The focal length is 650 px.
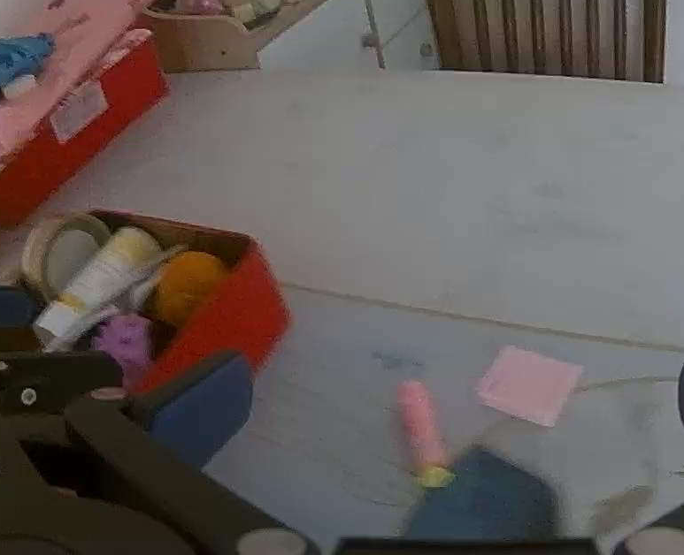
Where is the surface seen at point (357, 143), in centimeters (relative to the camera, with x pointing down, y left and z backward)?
(-11.6, -1.3, -56.6)

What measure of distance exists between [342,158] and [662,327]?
31.2 centimetres

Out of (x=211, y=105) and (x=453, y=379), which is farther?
(x=211, y=105)

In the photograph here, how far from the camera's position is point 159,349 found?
38.1 centimetres

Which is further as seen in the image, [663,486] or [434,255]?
[434,255]

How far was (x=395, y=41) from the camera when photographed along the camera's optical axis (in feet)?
3.491

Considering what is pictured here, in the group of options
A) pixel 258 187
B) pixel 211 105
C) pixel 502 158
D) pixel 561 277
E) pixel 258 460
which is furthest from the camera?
pixel 211 105

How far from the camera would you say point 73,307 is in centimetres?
41.1

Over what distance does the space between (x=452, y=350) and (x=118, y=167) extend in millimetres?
450

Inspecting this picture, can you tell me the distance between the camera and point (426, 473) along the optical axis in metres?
0.303

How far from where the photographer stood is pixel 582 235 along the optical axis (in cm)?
40.6

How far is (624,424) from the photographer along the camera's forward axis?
299mm

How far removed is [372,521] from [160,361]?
0.431ft

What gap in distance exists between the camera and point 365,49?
3.247 ft

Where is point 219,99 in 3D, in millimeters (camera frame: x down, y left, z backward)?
(-197, 143, -722)

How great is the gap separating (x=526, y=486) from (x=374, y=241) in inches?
8.63

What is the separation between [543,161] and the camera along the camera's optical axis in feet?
1.564

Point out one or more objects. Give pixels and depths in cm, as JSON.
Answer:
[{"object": "pink marker", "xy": [419, 427], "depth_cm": 32.0}, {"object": "red tin box", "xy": [226, 317], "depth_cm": 36.7}, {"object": "purple spiky ball", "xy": [125, 334], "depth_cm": 37.1}]
